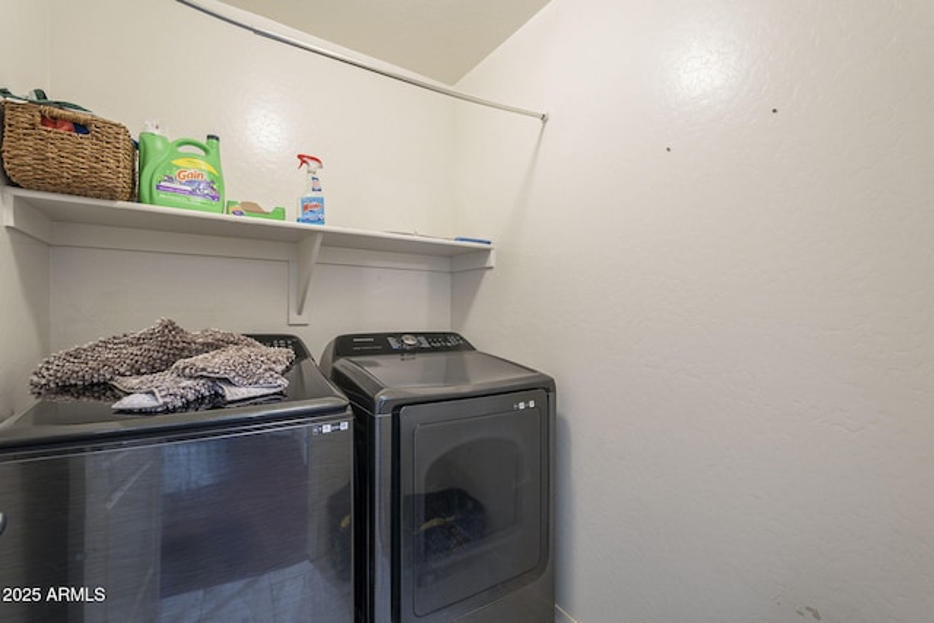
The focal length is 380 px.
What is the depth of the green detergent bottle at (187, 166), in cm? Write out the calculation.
Edge pixels: (138, 172), (222, 172)
Real size ~ 27.9 cm
Apparent size = 222 - 138 = 84 px
Depth = focal length * real size / apparent size = 380 * 27.9 / 84 = 126.2 cm
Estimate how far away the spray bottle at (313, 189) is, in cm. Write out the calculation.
Edge pixels: (311, 154), (311, 224)
Real size ~ 28.0 cm
Apparent size = 224 - 154 = 70 px
Depth = focal length * real size / apparent size = 380 * 28.0 / 70 = 152.0 cm
